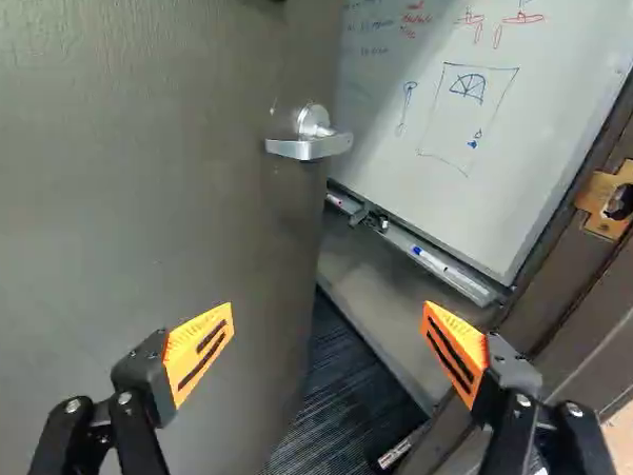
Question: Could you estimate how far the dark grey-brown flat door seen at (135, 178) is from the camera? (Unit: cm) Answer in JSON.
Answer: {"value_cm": 22.7}

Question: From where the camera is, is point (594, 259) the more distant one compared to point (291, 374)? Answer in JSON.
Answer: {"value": false}

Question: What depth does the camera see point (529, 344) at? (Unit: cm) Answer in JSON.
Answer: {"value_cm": 30.6}

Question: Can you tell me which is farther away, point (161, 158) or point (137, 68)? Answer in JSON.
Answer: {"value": "point (161, 158)"}

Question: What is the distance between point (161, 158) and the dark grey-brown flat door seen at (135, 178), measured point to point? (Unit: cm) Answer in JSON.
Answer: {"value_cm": 3.0}

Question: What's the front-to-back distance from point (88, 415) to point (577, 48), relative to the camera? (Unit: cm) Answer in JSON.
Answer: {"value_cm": 34.0}

